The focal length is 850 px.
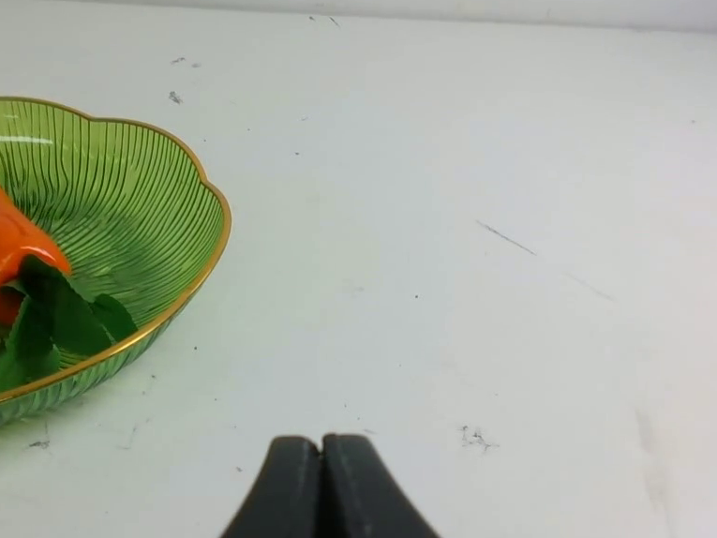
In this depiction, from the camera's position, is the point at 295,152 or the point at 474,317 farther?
the point at 295,152

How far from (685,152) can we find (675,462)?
288 mm

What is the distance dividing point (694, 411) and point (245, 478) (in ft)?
0.601

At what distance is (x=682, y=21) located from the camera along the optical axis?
0.762 m

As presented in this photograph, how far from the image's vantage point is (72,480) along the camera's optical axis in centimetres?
29.4

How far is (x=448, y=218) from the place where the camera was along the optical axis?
1.530 feet

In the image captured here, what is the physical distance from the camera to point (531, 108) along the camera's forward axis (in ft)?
1.972

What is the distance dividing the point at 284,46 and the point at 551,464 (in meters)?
0.441

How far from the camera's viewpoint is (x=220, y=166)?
496 mm

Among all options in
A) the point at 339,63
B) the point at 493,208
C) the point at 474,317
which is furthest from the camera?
the point at 339,63

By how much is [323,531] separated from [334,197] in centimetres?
38.5

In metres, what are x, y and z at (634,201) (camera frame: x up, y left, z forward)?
(0.038, -0.156, 0.499)

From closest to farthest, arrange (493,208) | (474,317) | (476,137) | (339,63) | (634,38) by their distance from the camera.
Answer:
1. (474,317)
2. (493,208)
3. (476,137)
4. (339,63)
5. (634,38)

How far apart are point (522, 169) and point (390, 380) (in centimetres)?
21.7

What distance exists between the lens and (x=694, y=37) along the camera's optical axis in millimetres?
755

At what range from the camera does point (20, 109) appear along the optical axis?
17.55 inches

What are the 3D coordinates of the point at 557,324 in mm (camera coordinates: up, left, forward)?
(-25, -90, 395)

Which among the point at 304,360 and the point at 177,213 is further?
the point at 177,213

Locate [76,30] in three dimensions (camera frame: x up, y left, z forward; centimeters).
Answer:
(18.7, 22.1, 65.6)

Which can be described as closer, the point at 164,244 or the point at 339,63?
the point at 164,244

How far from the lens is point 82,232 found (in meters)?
0.418

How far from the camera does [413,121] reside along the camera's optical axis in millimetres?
567

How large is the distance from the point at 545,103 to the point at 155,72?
0.908ft
